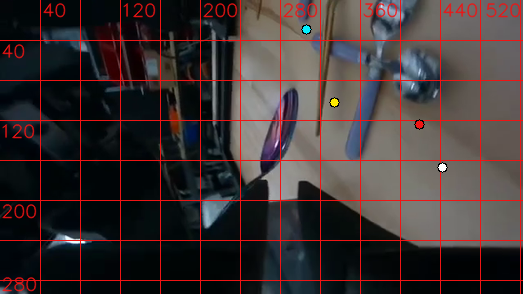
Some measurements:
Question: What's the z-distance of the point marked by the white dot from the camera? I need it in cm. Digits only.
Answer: 18.6

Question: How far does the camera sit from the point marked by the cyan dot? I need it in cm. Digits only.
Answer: 31.1

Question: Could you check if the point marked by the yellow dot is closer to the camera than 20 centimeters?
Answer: no

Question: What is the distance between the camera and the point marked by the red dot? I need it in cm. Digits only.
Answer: 19.7

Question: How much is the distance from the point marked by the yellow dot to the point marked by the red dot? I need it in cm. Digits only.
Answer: 10.3

